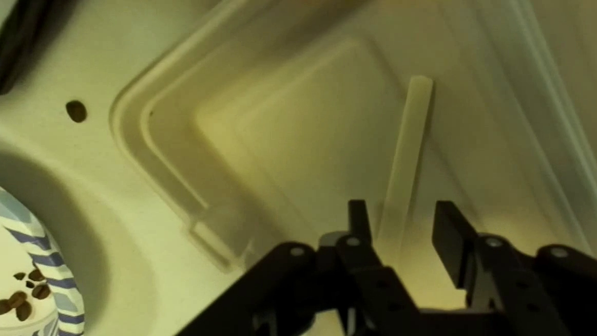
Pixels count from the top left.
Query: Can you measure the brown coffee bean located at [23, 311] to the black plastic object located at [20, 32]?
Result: Close to 0.163 m.
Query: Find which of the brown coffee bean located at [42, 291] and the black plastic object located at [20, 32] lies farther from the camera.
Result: The brown coffee bean is the farther one.
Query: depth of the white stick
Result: 0.187 m from the camera.
